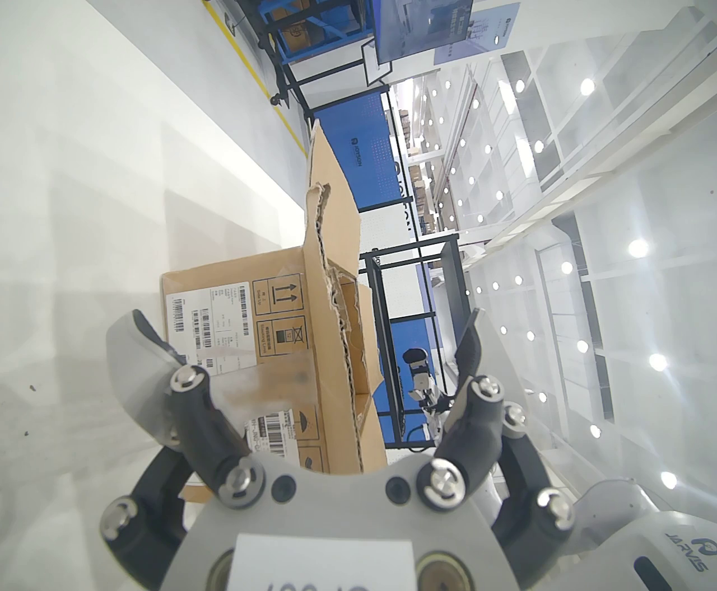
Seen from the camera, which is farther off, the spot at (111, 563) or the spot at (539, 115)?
The spot at (539, 115)
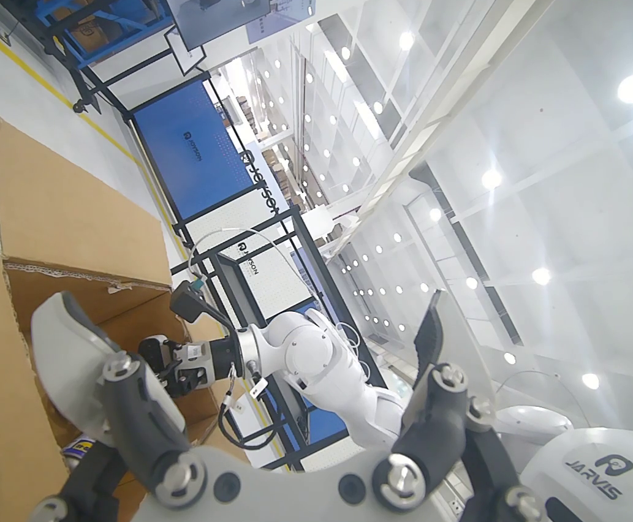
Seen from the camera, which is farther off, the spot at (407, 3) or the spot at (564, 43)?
The spot at (407, 3)
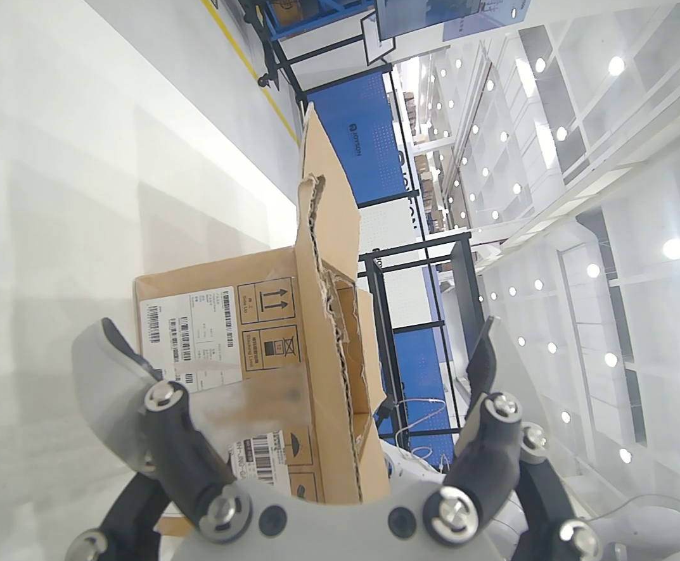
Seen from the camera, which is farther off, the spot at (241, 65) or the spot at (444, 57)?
The spot at (444, 57)
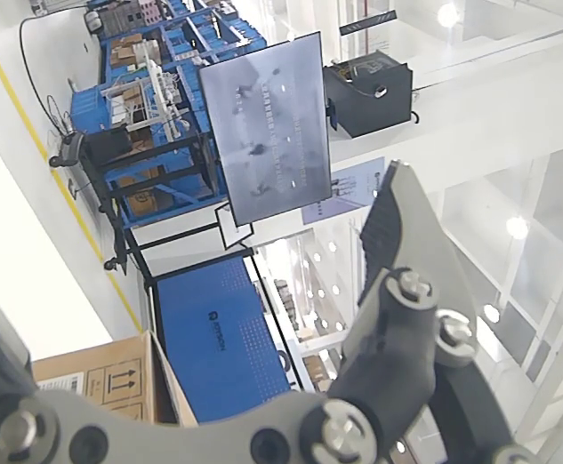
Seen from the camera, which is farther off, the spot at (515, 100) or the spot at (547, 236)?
The spot at (547, 236)
